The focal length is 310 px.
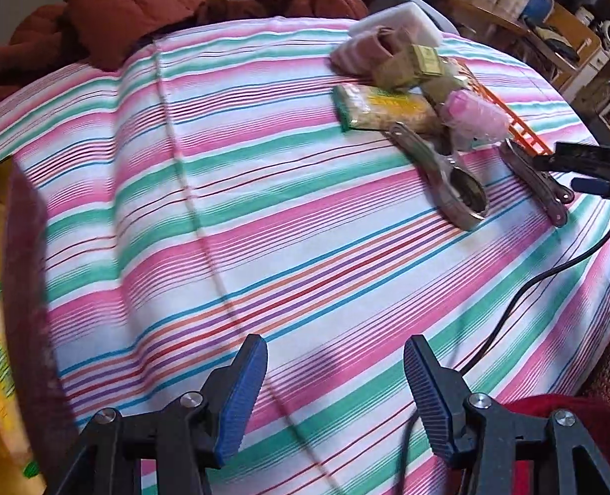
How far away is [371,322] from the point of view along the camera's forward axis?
6.78 inches

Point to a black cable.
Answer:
(508, 310)

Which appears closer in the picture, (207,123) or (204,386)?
(204,386)

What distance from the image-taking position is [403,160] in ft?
0.793

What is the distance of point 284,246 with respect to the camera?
0.185 meters

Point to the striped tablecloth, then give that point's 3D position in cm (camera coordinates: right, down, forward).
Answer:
(252,220), at (-3.3, -1.7, 18.9)

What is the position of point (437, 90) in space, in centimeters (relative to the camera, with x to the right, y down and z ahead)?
(12.9, -16.1, 26.0)

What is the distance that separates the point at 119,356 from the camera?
0.146 metres

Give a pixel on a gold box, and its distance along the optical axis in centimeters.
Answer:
[419,66], 21.9 centimeters

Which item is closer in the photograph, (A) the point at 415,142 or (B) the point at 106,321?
(B) the point at 106,321

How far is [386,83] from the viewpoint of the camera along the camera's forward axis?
10.46 inches

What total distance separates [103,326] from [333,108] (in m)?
0.248

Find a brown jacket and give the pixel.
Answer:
(108,6)

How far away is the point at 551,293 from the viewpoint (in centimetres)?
20.6

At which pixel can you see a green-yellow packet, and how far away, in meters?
[382,108], 0.242 meters

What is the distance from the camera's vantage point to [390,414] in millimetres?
148

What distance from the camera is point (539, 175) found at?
0.249m

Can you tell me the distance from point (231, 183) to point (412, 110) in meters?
0.176

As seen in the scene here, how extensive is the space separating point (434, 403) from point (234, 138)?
213 mm

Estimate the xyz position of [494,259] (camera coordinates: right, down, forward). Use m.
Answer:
(0.150, 0.009, 0.210)

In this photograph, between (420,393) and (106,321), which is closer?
(420,393)

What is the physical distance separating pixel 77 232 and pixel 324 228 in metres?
0.172
